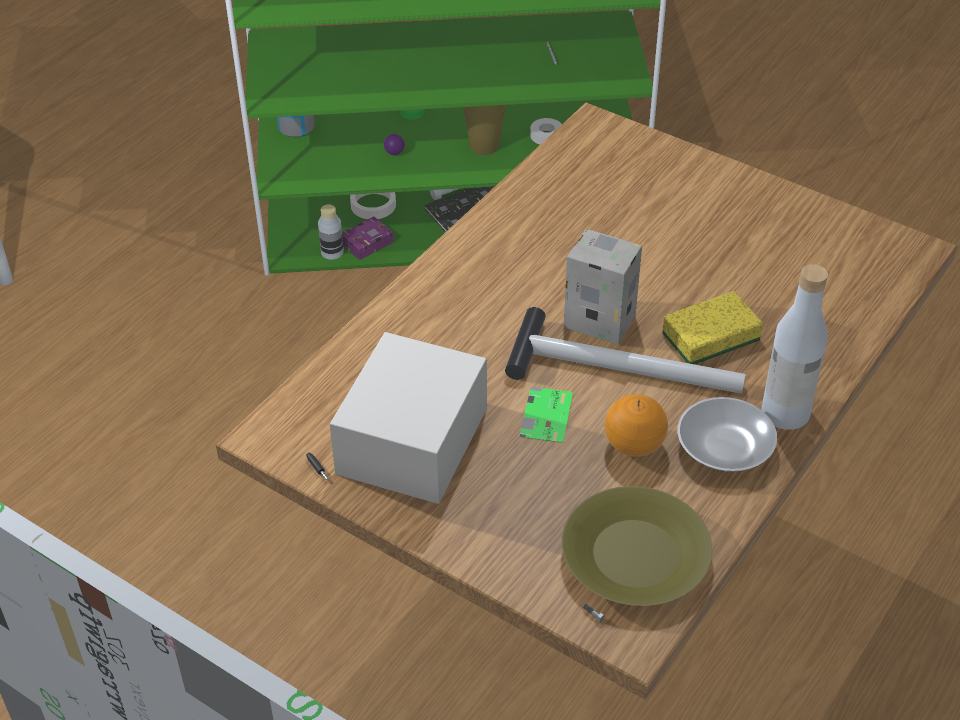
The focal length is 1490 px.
Give me the depth of the spot at [394, 77]. Use cm. No need to be exact. Tell me briefly. Answer: About 286 cm.
The box at pixel [409, 417]: more than 80 cm from the lens or not? (yes/no) Answer: Yes.
How far away from the viewer does the bottle at pixel [797, 354] sit (cm)? No need to be exact. Tell me briefly. Answer: I'd say 174 cm.
How far away from the viewer does the card at pixel [546, 414] sit (cm)? No need to be exact. Tell me briefly. Answer: Somewhere near 185 cm.
